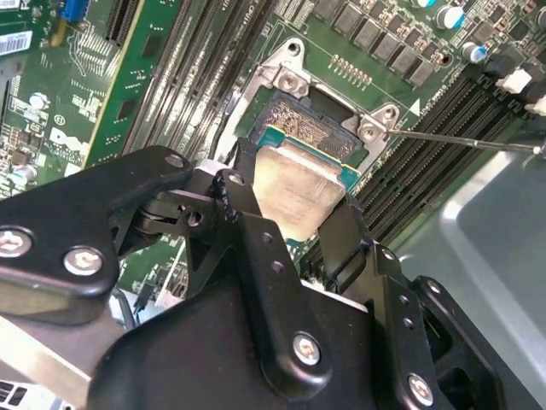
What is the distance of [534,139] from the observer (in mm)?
162

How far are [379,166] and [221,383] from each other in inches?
5.92

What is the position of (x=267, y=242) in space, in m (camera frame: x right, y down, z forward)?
(-0.001, 0.010, 0.086)

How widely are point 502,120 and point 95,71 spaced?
196mm

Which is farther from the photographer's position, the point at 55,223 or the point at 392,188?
the point at 392,188

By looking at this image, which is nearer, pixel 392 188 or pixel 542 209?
pixel 542 209

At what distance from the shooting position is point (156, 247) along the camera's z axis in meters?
0.213

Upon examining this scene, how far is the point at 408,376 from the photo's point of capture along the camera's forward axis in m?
0.069

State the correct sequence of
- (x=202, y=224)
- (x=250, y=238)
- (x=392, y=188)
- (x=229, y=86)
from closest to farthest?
(x=250, y=238) < (x=202, y=224) < (x=229, y=86) < (x=392, y=188)

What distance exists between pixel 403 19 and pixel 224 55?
7.8 cm

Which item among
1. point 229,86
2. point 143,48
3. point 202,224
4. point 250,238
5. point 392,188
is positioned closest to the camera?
point 250,238

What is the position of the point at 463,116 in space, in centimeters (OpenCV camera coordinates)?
(9.3, -4.2, 16.3)

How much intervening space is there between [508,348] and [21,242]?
16.4 centimetres

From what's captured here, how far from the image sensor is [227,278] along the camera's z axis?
79mm

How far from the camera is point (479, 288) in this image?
0.507 feet

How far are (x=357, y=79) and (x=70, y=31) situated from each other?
129 millimetres

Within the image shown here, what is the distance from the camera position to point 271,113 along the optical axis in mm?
162

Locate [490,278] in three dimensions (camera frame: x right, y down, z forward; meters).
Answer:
(0.100, 0.034, 0.153)

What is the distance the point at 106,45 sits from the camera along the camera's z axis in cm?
14.9

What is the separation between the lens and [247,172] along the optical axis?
0.122 metres

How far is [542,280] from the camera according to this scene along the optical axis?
134 millimetres
